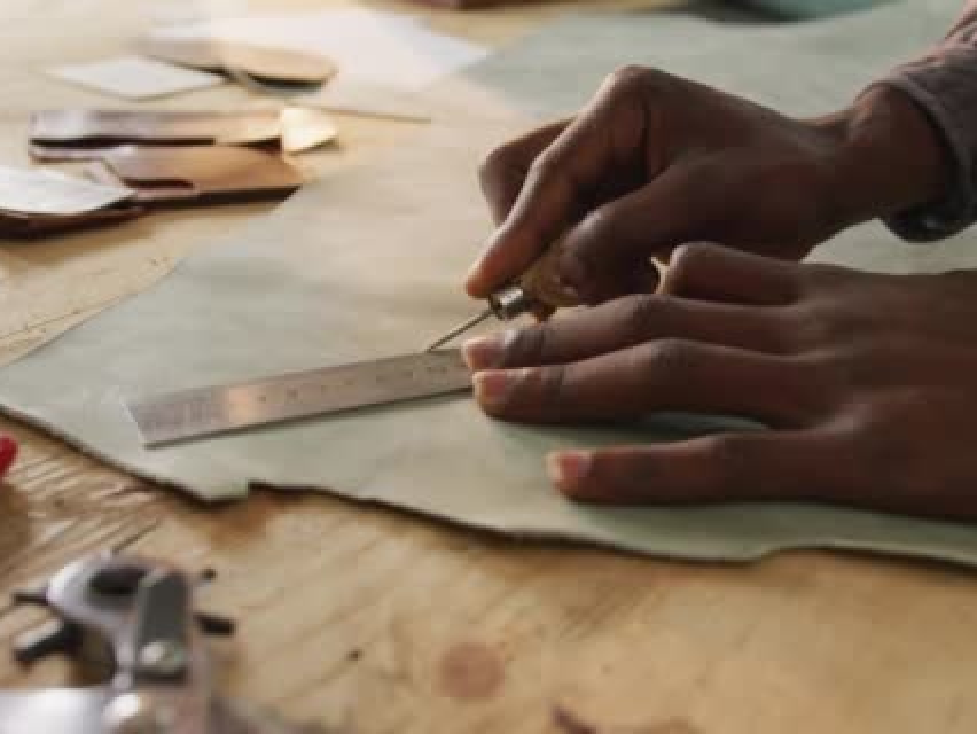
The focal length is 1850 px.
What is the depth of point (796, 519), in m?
0.449
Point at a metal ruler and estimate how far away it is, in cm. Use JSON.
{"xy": [448, 363], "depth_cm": 50.3}
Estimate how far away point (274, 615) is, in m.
0.420
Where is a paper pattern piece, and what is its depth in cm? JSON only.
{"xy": [136, 76], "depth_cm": 70.1}
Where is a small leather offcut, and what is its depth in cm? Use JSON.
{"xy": [202, 173], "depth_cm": 60.6}
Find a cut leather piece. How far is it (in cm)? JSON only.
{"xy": [173, 129], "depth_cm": 64.2}
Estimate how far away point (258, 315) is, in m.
0.525
